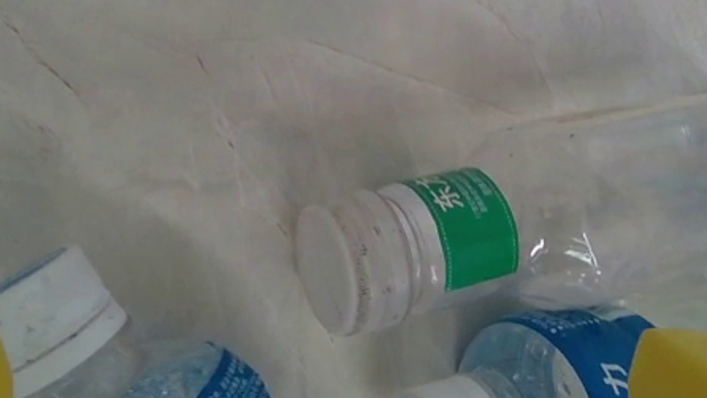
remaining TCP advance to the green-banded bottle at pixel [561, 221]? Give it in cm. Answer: Around 9.0 centimetres forward.
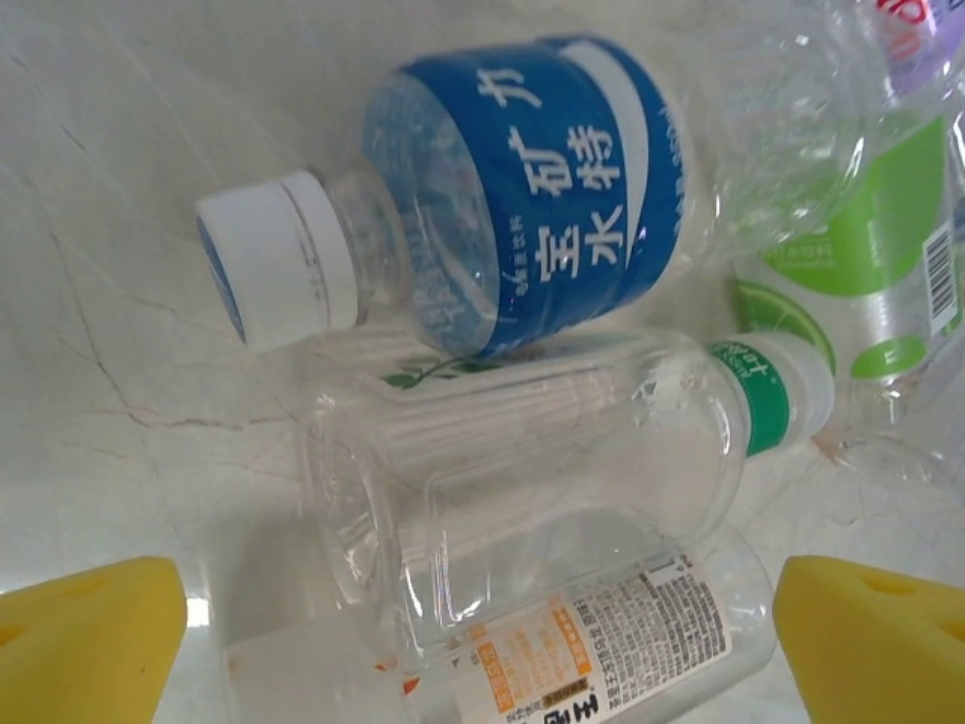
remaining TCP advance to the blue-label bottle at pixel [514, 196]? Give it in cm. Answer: Around 3.4 centimetres forward.
